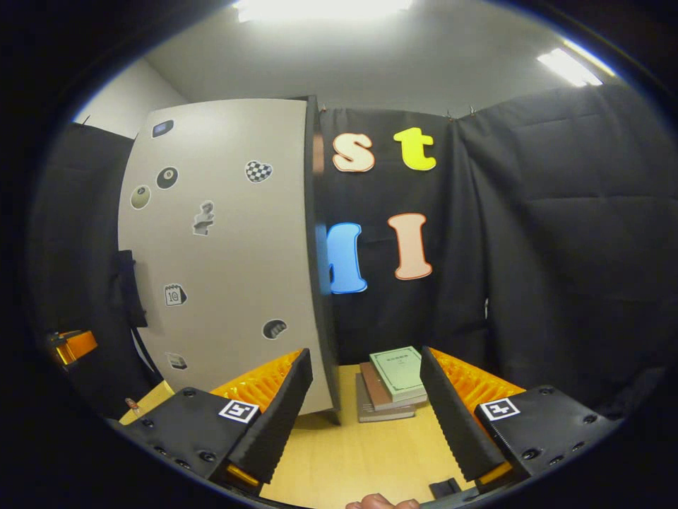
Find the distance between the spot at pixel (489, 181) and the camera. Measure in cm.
About 77.1 cm.
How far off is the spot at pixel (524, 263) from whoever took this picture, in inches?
About 24.6 in.
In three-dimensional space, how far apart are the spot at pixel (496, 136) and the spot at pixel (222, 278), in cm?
About 114.5 cm.
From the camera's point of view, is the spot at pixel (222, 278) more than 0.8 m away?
No.
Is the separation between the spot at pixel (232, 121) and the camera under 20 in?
Yes.
